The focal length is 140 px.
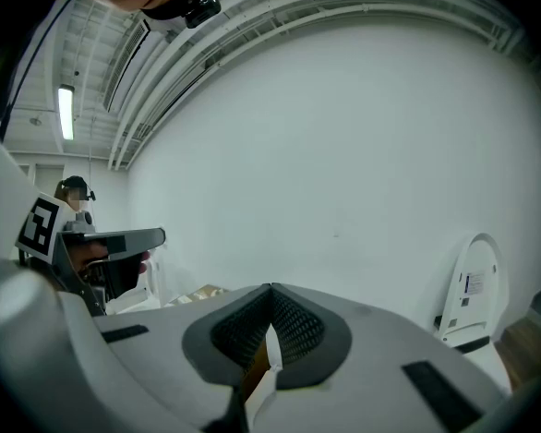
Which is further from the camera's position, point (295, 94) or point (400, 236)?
point (295, 94)

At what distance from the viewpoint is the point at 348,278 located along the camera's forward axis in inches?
22.08

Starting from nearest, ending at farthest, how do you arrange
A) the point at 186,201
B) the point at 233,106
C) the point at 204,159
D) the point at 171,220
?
the point at 233,106 < the point at 204,159 < the point at 186,201 < the point at 171,220

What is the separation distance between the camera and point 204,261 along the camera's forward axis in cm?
100.5

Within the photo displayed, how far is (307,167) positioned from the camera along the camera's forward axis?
2.045 feet

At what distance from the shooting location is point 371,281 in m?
0.513

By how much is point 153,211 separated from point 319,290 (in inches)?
76.59

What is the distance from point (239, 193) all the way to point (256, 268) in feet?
1.480

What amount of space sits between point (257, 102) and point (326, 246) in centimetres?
91.7

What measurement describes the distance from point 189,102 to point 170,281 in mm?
1977

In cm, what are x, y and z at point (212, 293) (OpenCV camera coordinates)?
(-38.4, 50.8, 81.8)

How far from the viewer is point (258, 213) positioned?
0.755 metres

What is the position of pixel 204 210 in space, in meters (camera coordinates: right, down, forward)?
(-0.481, -0.048, 0.962)

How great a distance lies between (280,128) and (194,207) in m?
0.836

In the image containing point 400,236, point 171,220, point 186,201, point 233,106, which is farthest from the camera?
point 171,220

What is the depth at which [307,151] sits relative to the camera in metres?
0.618

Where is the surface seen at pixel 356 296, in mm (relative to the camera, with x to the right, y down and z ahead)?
(408, 379, 541)

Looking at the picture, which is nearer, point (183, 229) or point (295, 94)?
point (295, 94)

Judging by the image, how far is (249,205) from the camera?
0.779 m

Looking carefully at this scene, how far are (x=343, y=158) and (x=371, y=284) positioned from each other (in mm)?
583

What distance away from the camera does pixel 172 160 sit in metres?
1.189

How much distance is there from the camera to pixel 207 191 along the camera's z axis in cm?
94.1
